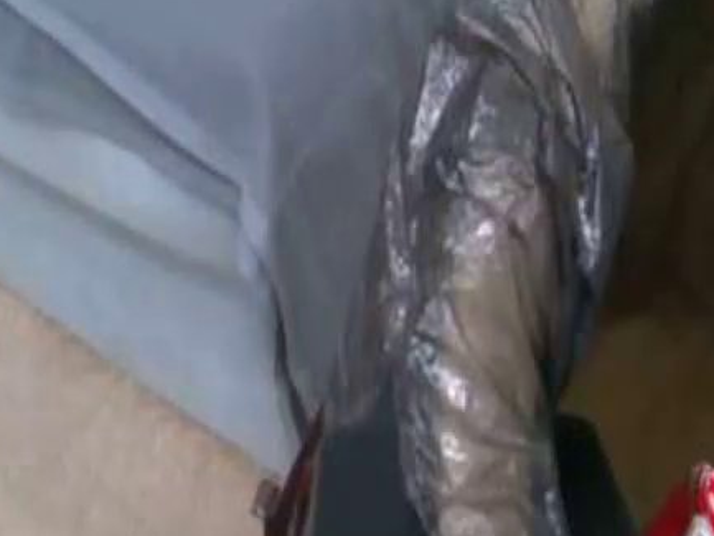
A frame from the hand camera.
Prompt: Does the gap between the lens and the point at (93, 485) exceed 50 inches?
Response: no

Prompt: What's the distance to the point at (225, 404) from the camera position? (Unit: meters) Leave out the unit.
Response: 0.592

